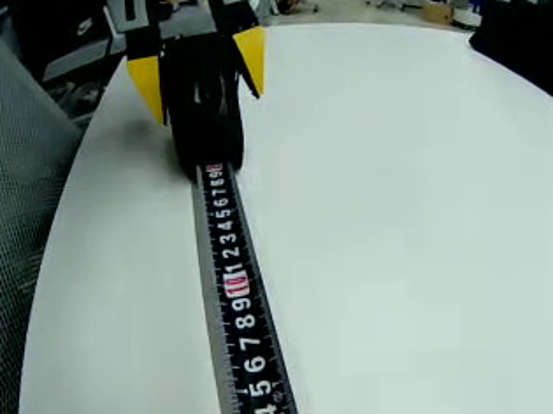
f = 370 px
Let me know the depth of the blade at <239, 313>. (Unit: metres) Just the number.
0.153
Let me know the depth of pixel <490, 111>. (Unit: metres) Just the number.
0.336
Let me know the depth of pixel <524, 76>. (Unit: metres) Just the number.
0.446
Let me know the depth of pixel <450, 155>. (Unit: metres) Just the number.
0.263
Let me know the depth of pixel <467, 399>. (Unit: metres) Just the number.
0.126
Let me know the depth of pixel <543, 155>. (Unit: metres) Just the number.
0.278
